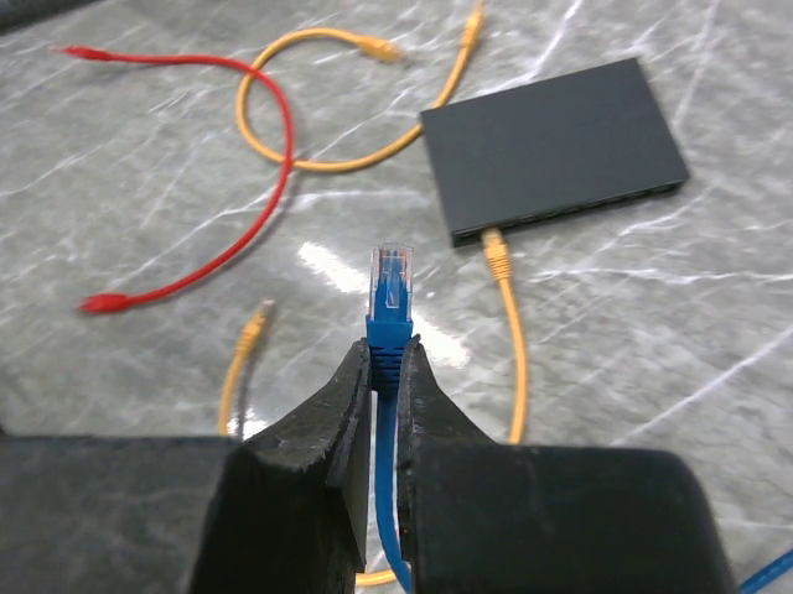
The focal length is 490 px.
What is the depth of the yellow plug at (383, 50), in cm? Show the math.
Actual span ≈ 4.0 cm
Endpoints: (358, 39), (401, 58)
Apparent span = √((401 - 358)² + (58 - 39)²) = 47 px
Depth = focal length · actual span / apparent span = 490 · 4.0 / 47 = 41.7 cm
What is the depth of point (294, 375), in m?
0.326
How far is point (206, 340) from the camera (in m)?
0.343
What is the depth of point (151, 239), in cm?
37.6
